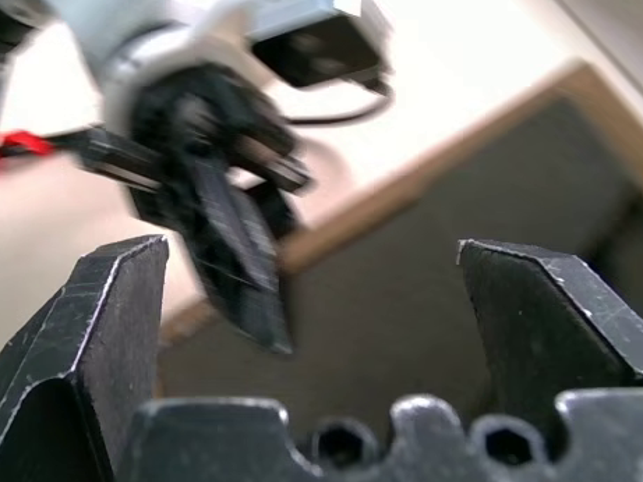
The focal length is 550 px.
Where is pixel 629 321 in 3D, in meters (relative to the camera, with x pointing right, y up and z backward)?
(0.037, -0.010, -0.068)

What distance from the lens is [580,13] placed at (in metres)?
0.351

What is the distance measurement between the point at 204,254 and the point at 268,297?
1.02 inches

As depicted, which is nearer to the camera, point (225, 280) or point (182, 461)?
point (182, 461)

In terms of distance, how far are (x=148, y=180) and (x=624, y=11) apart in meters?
0.313

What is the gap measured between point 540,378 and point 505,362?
0.037 ft

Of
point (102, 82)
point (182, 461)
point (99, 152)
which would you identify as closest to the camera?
point (182, 461)

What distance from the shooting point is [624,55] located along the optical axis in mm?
322

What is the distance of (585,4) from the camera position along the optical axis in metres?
0.354

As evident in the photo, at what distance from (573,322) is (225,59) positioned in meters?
0.148

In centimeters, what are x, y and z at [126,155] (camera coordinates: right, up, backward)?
(-6.2, 2.7, -17.1)

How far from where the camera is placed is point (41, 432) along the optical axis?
0.187 ft

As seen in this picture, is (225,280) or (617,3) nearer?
(225,280)

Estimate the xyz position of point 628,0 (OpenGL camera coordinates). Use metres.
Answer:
(0.184, 0.145, -0.343)

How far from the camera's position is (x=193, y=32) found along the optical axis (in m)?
0.183

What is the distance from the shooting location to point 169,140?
183 millimetres

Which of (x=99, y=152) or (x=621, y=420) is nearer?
(x=621, y=420)

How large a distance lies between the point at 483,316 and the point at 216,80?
12.7 centimetres

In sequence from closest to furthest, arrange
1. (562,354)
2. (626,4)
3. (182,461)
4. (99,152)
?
(182,461)
(562,354)
(99,152)
(626,4)

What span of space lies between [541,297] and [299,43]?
0.129m

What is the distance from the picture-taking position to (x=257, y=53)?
180 mm

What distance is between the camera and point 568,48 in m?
0.334

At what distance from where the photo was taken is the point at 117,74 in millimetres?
193
